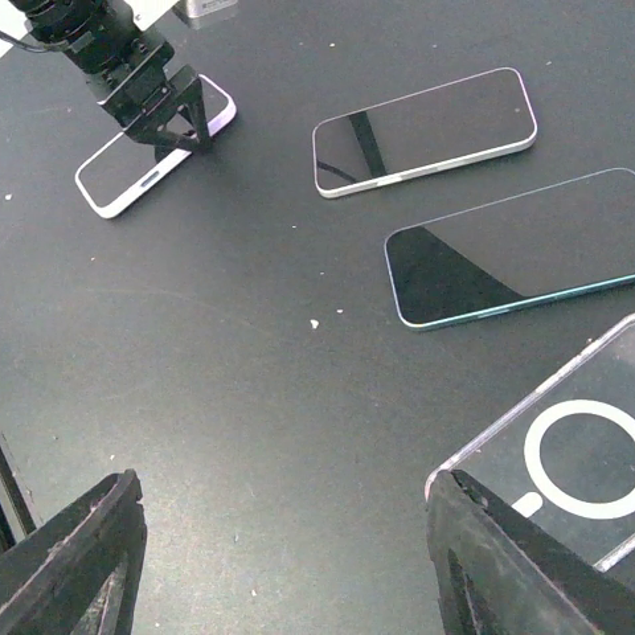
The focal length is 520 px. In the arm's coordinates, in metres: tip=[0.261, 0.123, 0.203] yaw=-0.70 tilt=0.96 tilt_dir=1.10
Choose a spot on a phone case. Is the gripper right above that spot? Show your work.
Phone case: pixel (586, 457)
Where the gripper would land: (405, 551)
Error right in the picture: about 0.091 m
Error up in the picture: about 0.040 m
Picture right, in the arm's axes = (cos(yaw), sin(yaw)) = (cos(-0.70), sin(-0.70)) = (0.765, -0.644)
Picture up, in the arm's axes = (-sin(yaw), cos(yaw)) = (0.644, 0.765)
Move = error right * picture right + error up * picture up = 0.091 * (0.765, -0.644) + 0.040 * (0.644, 0.765) = (0.095, -0.028) m
New position = tip + move = (0.261, 0.123) + (0.095, -0.028) = (0.356, 0.095) m
Length of the move = sqrt(0.095^2 + (-0.028)^2) = 0.099 m
Lined up (within 0.02 m)? 0.099 >= 0.02, so no
